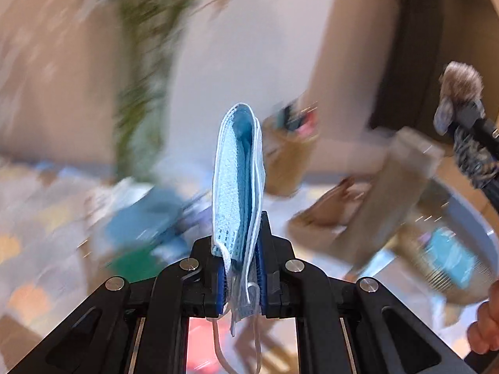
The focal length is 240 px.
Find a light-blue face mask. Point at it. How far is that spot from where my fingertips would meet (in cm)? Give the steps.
Where the fingertips would meet: pixel (241, 217), depth ≈ 13.1 cm
Light-blue face mask: pixel (240, 174), depth ≈ 11.1 cm
Forward = object depth - fingertip depth = 11.1 - 13.1 = -2.0 cm
Right of the fingertips ≈ -0.1 cm
Down from the fingertips ≈ -2.6 cm
Straight-line distance = √(forward² + right² + down²) = √((-2.0)² + (-0.1)² + (-2.6)²) = 3.3 cm
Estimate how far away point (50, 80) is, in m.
0.289
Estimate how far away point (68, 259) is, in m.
0.205
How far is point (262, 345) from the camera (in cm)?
18.2
